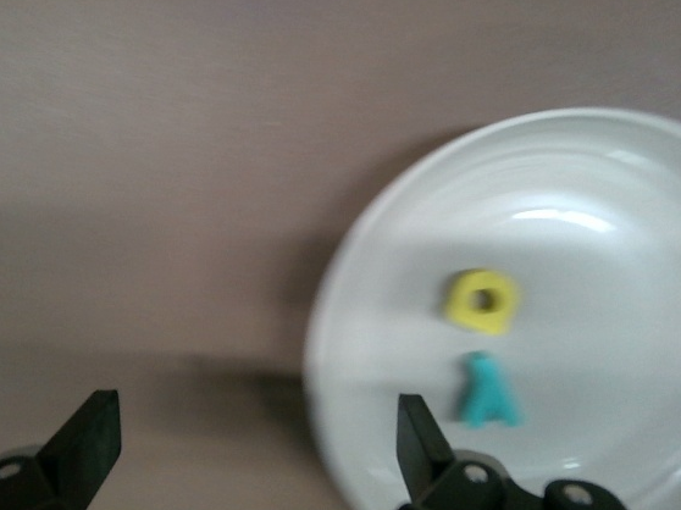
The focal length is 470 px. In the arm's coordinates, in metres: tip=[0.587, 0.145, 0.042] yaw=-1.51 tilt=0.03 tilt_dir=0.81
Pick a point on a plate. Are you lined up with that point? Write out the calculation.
Plate: pixel (560, 200)
Where the gripper would land: (270, 357)
Offset right in the picture: about 0.121 m
Offset up in the picture: about 0.069 m
Picture right, in the arm's axes = (cos(yaw), sin(yaw)) = (cos(-1.51), sin(-1.51)) = (0.061, -0.998)
Picture up, in the arm's axes = (-sin(yaw), cos(yaw)) = (0.998, 0.061)
Move = offset right * picture right + offset up * picture up = 0.121 * (0.061, -0.998) + 0.069 * (0.998, 0.061) = (0.076, -0.117) m
Target = tip + move = (0.587, 0.145) + (0.076, -0.117) = (0.663, 0.028) m
Length of the move = sqrt(0.076^2 + (-0.117)^2) = 0.140 m
Lined up (within 0.02 m)? 0.140 >= 0.02, so no
